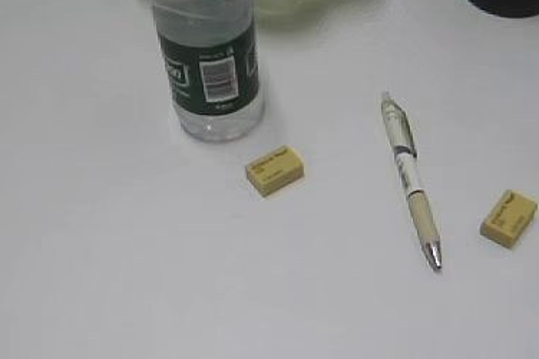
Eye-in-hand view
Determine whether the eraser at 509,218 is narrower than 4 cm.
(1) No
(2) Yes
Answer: (2)
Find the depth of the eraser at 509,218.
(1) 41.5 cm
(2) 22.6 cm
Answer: (1)
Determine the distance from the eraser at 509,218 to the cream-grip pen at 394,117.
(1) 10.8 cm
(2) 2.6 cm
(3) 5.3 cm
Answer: (1)
